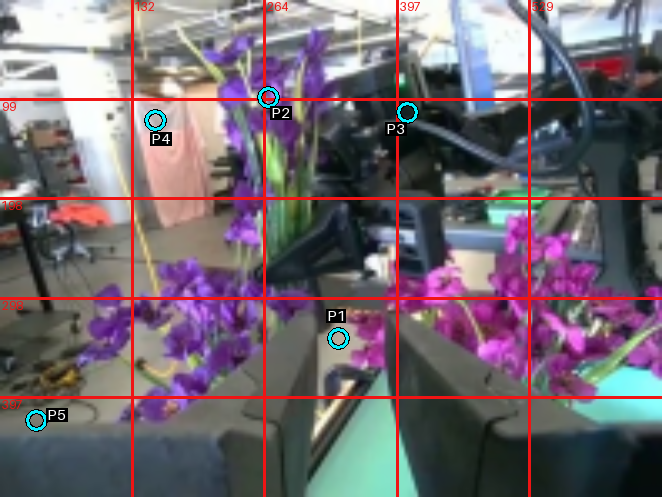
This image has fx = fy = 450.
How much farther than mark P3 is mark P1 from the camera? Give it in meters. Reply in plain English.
The distance from the camera to mark P1 minus the distance to mark P3 comes out to 2.24 m.
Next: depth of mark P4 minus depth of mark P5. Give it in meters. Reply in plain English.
Taking mark P5 as the reference, mark P4 is farther away by 3.26 m.
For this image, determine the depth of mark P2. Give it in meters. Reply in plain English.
Along the camera's viewing axis, mark P2 is 0.30 m out.
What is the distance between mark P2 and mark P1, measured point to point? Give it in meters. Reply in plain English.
Mark P2 and mark P1 are 2.40 m apart.
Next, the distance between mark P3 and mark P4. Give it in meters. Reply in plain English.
Measured point to point, mark P3 and mark P4 are 5.65 m apart.
